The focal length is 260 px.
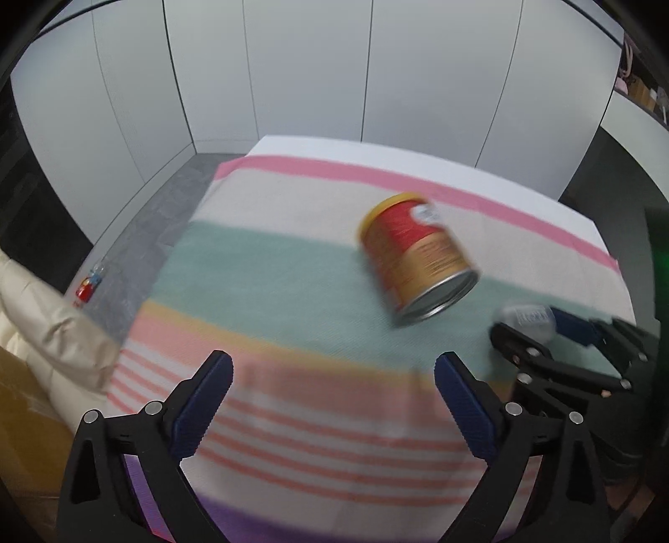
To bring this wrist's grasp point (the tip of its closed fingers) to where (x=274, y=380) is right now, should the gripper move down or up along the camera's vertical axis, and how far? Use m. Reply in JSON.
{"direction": "down", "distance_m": 0.022}

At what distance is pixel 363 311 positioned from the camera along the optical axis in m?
0.164

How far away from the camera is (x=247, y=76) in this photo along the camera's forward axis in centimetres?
74.1

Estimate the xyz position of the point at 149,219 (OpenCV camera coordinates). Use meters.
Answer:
(-0.784, -0.271, 0.870)

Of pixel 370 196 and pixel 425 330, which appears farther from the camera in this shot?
pixel 370 196

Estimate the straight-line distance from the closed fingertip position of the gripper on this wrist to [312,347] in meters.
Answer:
0.024

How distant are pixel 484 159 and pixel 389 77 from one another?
47.4 cm

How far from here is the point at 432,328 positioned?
6.22 inches

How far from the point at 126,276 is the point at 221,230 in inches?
33.15

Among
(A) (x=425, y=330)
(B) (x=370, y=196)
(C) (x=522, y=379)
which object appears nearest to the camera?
(C) (x=522, y=379)

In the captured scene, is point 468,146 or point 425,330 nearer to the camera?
point 425,330

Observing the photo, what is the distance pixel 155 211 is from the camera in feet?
2.933

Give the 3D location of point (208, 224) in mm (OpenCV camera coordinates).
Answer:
(-109, -51, 203)

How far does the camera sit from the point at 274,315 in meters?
0.160

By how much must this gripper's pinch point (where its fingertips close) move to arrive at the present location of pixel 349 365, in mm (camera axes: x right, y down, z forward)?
(10, 14, 15)

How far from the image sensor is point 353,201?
8.72 inches

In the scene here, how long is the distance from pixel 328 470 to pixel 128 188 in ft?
4.038

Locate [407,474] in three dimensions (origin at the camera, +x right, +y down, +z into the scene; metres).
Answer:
(0.042, 0.108, 0.109)

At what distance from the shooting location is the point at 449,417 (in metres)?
0.127

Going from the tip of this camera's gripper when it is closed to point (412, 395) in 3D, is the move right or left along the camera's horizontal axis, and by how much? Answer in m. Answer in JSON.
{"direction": "right", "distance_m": 0.047}

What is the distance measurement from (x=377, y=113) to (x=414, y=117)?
0.140 m

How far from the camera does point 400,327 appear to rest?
15.8 cm

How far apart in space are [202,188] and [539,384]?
1193 millimetres

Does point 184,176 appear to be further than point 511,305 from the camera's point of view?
Yes

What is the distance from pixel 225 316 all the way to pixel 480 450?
0.158 metres

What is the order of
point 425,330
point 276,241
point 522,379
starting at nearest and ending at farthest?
point 522,379
point 425,330
point 276,241

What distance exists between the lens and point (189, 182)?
3.248 feet
